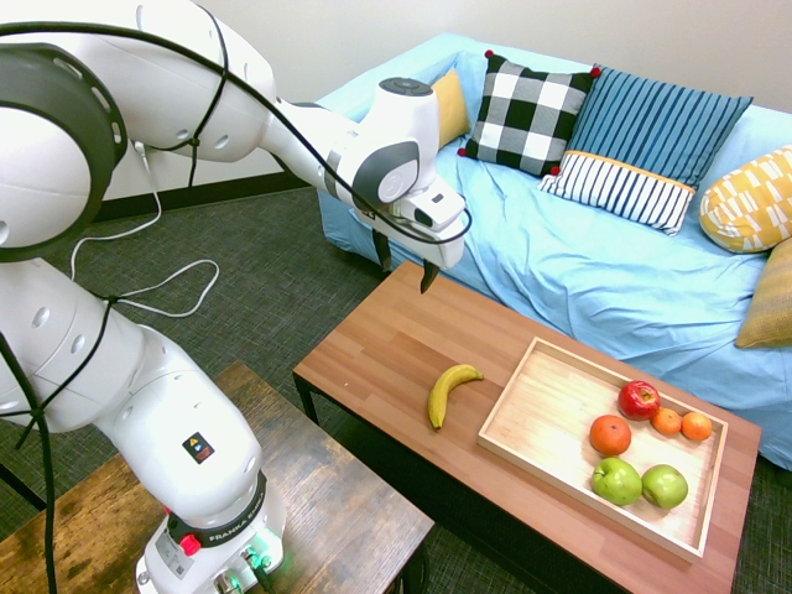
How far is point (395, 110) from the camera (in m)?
0.610
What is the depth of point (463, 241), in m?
0.756
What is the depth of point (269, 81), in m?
0.402
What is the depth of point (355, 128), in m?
0.625
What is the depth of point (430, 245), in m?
0.765
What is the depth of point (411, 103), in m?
0.609
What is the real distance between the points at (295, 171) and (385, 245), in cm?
23.9
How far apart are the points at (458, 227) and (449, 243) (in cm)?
2.8
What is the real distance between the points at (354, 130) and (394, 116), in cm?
5.2
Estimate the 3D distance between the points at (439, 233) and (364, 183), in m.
0.166
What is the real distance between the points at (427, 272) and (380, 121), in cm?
28.5
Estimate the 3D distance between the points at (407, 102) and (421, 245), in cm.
23.4
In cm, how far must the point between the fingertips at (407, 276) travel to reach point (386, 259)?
4.9
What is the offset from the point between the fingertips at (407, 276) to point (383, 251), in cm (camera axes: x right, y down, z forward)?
-4.4, -4.3, -1.4
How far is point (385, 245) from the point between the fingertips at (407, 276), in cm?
7.2
